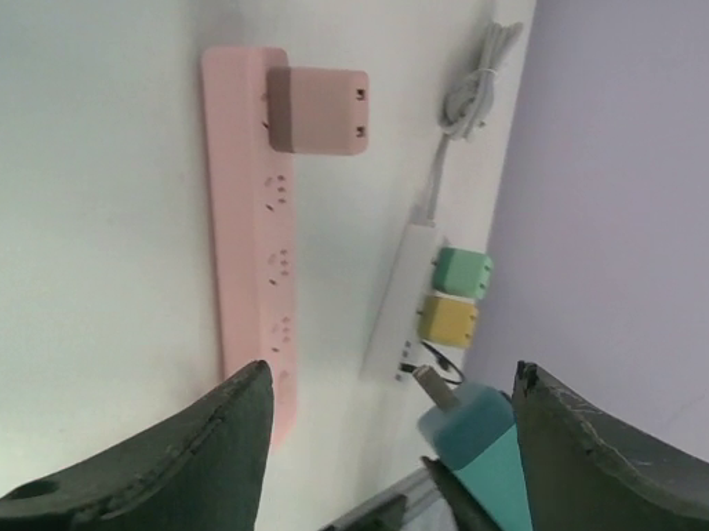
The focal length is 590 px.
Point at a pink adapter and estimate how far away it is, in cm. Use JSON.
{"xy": [284, 111], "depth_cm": 29.4}
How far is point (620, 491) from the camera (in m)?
0.08
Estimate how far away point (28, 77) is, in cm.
21.5
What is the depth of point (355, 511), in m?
0.58
